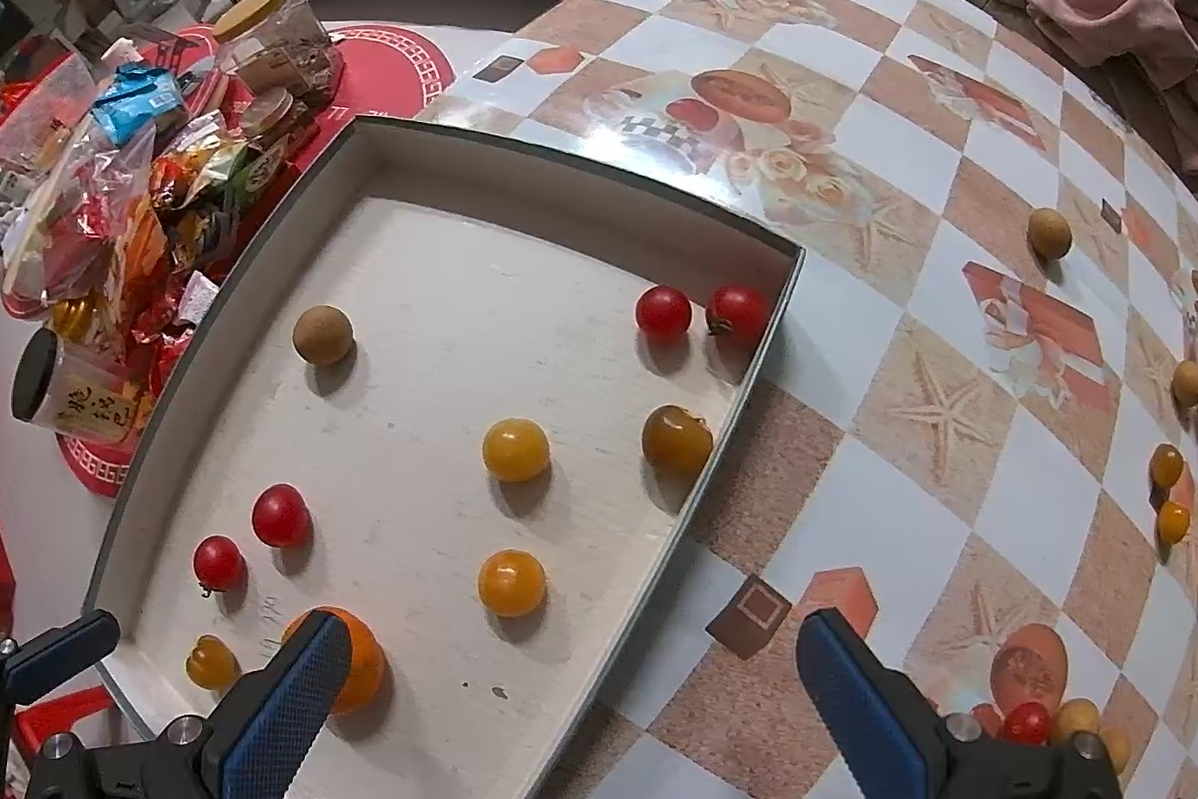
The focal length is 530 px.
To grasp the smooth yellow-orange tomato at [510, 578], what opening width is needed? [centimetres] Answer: 2.2 centimetres.
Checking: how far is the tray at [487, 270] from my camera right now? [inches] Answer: 8.1 inches.
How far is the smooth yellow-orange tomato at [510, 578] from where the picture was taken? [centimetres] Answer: 16.2 centimetres.
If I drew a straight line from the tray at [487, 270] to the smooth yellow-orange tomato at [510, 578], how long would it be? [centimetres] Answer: 12.3 centimetres.
